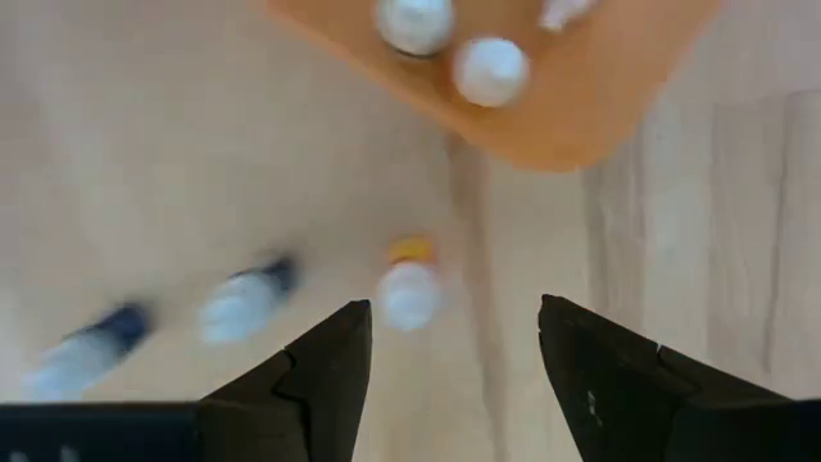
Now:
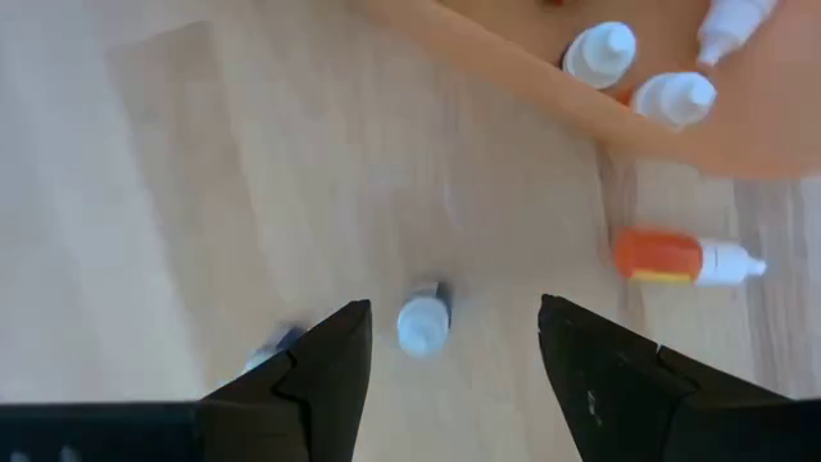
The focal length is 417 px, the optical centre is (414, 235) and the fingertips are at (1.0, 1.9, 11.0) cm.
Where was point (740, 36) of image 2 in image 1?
out of view
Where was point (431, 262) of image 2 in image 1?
[273, 235]
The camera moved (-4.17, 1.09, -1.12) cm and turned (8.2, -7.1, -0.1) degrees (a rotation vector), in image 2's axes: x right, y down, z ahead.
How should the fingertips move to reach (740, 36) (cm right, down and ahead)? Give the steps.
Same point in image 1: out of view, so can't triangulate
Depth by eye: about 13.9 cm
Right of the camera = (x - centre x) * depth / focal length = (740 - 414) * 13.9 / 417 = 10.9 cm
Down from the camera = (y - centre y) * depth / focal length = (36 - 235) * 13.9 / 417 = -6.6 cm
Offset = (right, down, depth) - fingertips = (10.9, -6.6, 13.9) - (1.0, 1.9, 11.0) = (9.9, -8.5, 2.9) cm
Between the fingers? no
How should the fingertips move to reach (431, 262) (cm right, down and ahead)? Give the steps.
Same point in image 1: (273, 235)
Lens distortion: small
Without the rotation = (273, 235) rotated by (-8.2, 7.1, 0.1) degrees = (327, 294)
Shift in x = 327 - 431 = -104 px
Pixels from centre = 327 - 414 = -87 px
Depth = (focal length * move right - pixels from centre * move ahead) / shift = (417 * (-4.17) - (-87) * (-1.12)) / (-104) = (-1738.89 - 97.44) / (-104) = -1836.33 / (-104) = 17.7 cm
Right of the camera = (x - centre x) * depth / focal length = (431 - 414) * 17.7 / 417 = 0.7 cm
Down from the camera = (y - centre y) * depth / focal length = (262 - 235) * 17.7 / 417 = 1.1 cm
Offset = (right, down, depth) - fingertips = (0.7, 1.1, 17.7) - (1.0, 1.9, 11.0) = (-0.3, -0.8, 6.7) cm
Between the fingers? no
